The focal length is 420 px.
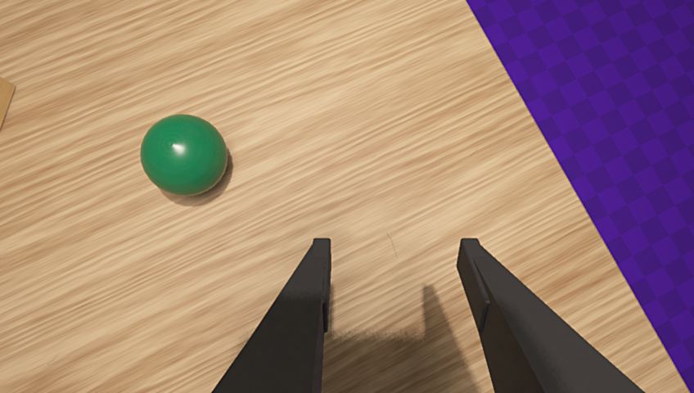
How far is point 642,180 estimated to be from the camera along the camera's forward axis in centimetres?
91.5

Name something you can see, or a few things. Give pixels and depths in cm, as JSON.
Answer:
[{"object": "ball", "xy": [183, 155], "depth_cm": 18.4}]

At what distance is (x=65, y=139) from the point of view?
0.724 feet

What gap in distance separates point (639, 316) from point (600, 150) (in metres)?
0.821

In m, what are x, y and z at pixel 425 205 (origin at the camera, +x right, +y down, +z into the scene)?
(0.043, 0.005, 0.227)

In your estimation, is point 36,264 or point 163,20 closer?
point 36,264

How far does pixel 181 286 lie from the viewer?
0.213m

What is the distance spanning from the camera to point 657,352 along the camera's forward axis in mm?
222

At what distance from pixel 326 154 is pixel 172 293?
0.354ft

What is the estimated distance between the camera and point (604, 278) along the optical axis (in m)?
0.226

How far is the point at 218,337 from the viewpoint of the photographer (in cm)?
21.0

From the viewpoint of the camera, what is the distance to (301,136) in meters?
0.229

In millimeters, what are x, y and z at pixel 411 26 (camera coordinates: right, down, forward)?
(38, -99, 243)

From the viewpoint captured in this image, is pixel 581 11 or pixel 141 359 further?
pixel 581 11

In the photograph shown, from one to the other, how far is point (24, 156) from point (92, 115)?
0.040 meters

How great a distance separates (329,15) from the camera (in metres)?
0.241

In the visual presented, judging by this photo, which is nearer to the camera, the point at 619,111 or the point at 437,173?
the point at 437,173

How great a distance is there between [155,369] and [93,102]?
144 mm
